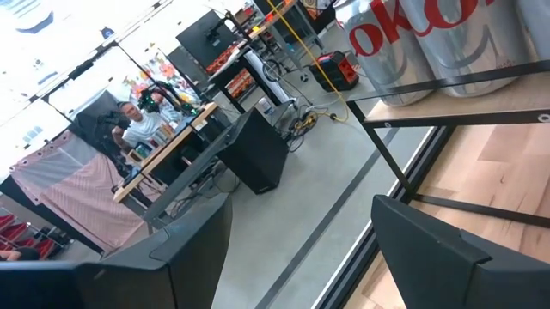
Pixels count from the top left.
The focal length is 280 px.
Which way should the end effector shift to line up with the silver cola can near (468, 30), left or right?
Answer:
Right!
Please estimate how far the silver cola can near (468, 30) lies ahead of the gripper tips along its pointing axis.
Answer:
12.1 centimeters or so.
